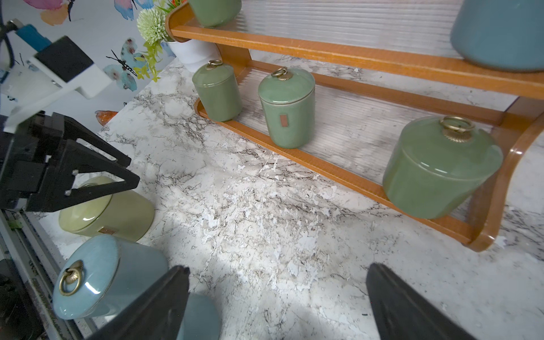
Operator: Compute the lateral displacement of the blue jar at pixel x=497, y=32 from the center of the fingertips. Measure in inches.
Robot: Right 5.2 inches.
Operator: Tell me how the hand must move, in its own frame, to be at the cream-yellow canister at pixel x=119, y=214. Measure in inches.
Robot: Left 9.2 inches, then down 3.7 inches, then forward 6.2 inches.
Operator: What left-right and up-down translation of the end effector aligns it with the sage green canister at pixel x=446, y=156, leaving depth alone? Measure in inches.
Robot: Right 5.7 inches, then up 0.9 inches.
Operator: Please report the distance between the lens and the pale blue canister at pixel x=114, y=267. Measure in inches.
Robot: About 8.2 inches.
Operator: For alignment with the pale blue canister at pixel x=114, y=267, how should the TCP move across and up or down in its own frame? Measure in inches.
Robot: Left 7.1 inches, then down 3.8 inches.
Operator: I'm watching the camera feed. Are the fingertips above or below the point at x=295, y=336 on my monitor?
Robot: Above.
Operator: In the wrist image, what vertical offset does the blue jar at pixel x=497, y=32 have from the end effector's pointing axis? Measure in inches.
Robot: Up 4.2 inches.
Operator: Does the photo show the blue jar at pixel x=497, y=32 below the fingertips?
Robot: No.
